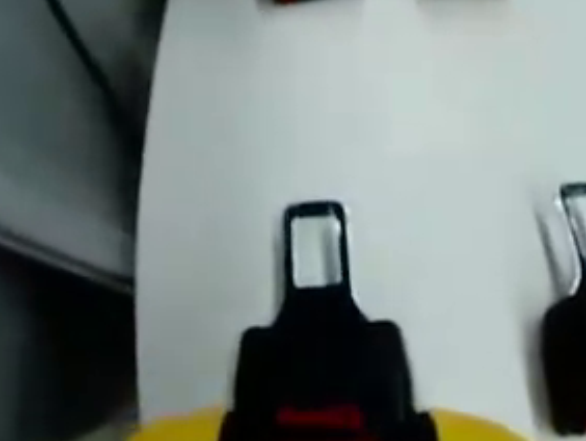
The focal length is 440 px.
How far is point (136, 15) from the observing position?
0.794 feet

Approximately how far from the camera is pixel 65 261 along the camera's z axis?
0.473 feet

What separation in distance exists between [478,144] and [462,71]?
0.041 metres

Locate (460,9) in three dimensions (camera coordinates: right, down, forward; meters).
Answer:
(0.088, -0.112, 0.202)

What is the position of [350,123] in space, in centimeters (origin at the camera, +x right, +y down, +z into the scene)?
(2.3, -4.0, 17.6)

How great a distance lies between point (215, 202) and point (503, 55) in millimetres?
152

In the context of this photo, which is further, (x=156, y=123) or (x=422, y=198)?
(x=156, y=123)

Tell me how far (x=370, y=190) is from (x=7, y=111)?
0.468 feet

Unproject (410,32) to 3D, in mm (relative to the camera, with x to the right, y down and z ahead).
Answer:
(57, -92, 196)

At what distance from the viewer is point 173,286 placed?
6.08 inches

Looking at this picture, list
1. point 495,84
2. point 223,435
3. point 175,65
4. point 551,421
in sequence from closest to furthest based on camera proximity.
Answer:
1. point 223,435
2. point 551,421
3. point 495,84
4. point 175,65

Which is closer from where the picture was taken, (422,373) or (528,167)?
(422,373)

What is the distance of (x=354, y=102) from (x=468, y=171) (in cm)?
5.6

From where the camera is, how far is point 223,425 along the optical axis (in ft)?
0.323

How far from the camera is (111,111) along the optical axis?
201 millimetres

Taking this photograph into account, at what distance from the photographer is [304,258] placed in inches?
6.02

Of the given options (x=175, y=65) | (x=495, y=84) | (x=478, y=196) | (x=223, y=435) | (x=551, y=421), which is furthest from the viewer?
(x=175, y=65)

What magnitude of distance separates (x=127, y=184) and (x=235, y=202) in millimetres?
59

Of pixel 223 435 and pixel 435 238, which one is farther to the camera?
pixel 435 238

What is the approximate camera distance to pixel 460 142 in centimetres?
16.7

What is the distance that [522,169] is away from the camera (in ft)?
0.520

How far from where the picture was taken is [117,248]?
163 millimetres

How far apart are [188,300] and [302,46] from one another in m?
0.127
